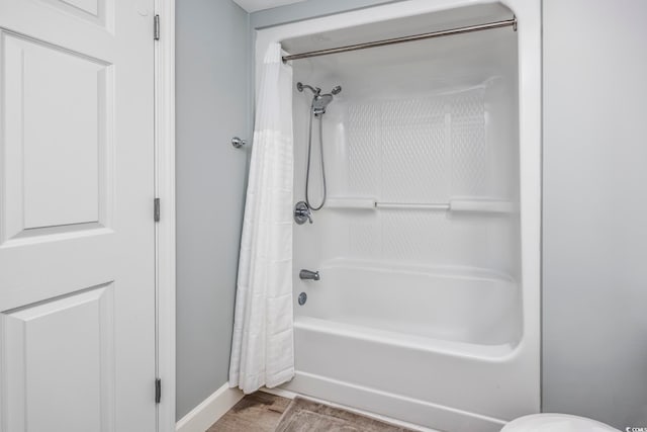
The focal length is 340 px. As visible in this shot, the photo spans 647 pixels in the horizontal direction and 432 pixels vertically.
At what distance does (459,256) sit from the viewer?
7.69 ft

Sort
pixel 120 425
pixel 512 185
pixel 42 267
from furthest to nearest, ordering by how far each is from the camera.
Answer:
1. pixel 512 185
2. pixel 120 425
3. pixel 42 267

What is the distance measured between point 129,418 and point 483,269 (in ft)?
6.82

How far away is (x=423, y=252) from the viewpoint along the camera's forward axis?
95.9 inches

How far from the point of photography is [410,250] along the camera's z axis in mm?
2467

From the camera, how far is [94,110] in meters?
1.11

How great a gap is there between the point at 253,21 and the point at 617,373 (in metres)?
2.36

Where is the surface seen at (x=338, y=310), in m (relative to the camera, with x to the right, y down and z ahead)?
(0.11, 0.68, 2.49)

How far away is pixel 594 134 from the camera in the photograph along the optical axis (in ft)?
4.51

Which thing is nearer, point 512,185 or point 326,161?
point 512,185

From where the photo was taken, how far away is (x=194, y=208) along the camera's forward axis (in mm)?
1561

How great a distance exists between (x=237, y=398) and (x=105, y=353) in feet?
2.92

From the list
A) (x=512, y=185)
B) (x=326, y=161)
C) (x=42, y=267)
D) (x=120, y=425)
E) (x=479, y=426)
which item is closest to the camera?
(x=42, y=267)

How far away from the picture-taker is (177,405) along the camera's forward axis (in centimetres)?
150

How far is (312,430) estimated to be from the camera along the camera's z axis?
1613 mm

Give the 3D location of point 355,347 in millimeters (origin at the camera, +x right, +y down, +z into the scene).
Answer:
(161, 665, 1733)

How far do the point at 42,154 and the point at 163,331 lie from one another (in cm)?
78

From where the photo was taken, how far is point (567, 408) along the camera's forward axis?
1.42m

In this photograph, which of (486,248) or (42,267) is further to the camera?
(486,248)

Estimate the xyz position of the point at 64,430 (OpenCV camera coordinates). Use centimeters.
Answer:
(-81, 67, 107)

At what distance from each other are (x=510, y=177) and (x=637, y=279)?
3.25 feet

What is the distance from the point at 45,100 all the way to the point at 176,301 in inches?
34.3

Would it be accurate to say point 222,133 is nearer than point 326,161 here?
Yes
